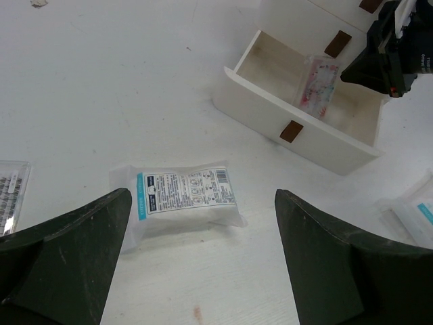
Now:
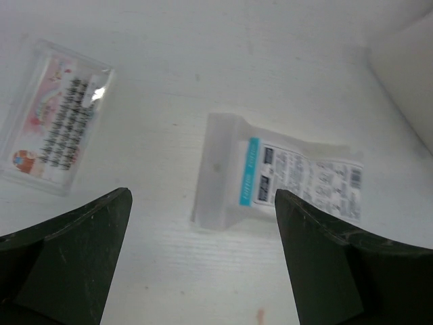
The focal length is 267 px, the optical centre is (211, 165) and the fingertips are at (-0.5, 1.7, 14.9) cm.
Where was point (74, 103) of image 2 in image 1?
[4, 194]
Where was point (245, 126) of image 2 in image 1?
[133, 169]
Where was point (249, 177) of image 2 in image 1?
[141, 199]
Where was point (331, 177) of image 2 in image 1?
[201, 180]
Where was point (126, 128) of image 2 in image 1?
[48, 199]
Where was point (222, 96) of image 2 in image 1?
[115, 157]
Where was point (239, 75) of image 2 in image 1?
[123, 141]
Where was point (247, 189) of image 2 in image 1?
[142, 207]
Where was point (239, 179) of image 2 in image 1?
[135, 204]
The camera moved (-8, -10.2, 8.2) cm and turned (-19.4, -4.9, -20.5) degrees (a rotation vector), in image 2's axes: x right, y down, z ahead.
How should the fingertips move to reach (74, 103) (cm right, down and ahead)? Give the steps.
Match in image 1: (4, 194)
Lens distortion: small
Without the rotation = (4, 194) rotated by (19.4, 4.9, 20.5) degrees = (45, 33)
Shift in y = 33 − 103 = -70 px
Pixels from centre = 33 − 165 = -132 px
Depth = (focal length × move down − pixels from centre × move ahead) / shift = (267 × (-10.2) − (-132) × 8.2) / (-70) = (-2723.4 − (-1082.4)) / (-70) = -1641 / (-70) = 23.4 cm
Right of the camera = (x − centre x) × depth / focal length = (74 − 211) × 23.4 / 267 = -12.0 cm
Down from the camera = (y − centre y) × depth / focal length = (103 − 165) × 23.4 / 267 = -5.4 cm
From the fingertips = (right, down, depth) − fingertips = (-12.0, -5.4, 23.4) − (-0.5, 1.7, 14.9) = (-11.5, -7.1, 8.5) cm
If I closed now, would that point be between the fingertips? no
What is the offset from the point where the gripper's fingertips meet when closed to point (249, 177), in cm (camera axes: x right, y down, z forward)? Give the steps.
Match in image 1: (141, 199)
Lens distortion: small
Without the rotation = (141, 199) rotated by (19.4, 4.9, 20.5) degrees = (172, 86)
Shift in y = 86 − 177 = -91 px
Pixels from centre = 86 − 165 = -79 px
Depth = (focal length × move down − pixels from centre × move ahead) / shift = (267 × (-10.2) − (-79) × 8.2) / (-91) = (-2723.4 − (-647.8)) / (-91) = -2075.6 / (-91) = 22.8 cm
Right of the camera = (x − centre x) × depth / focal length = (249 − 211) × 22.8 / 267 = 3.2 cm
Down from the camera = (y − centre y) × depth / focal length = (177 − 165) × 22.8 / 267 = 1.0 cm
From the fingertips = (right, down, depth) − fingertips = (3.2, 1.0, 22.8) − (-0.5, 1.7, 14.9) = (3.7, -0.7, 7.9) cm
If I closed now, would that point be between the fingertips? no
